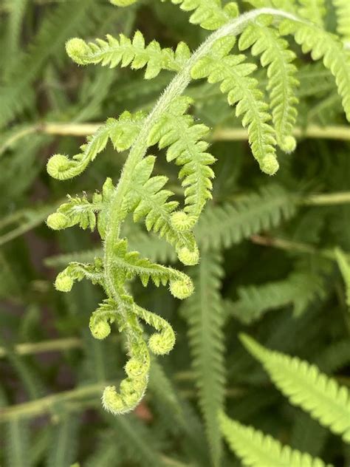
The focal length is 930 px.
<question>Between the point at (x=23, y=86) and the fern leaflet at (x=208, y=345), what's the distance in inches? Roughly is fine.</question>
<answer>Around 5 in</answer>
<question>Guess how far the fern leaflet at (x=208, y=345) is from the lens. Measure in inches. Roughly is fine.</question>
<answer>Around 14 in</answer>
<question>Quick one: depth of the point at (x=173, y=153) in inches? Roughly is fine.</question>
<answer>Around 9 in</answer>
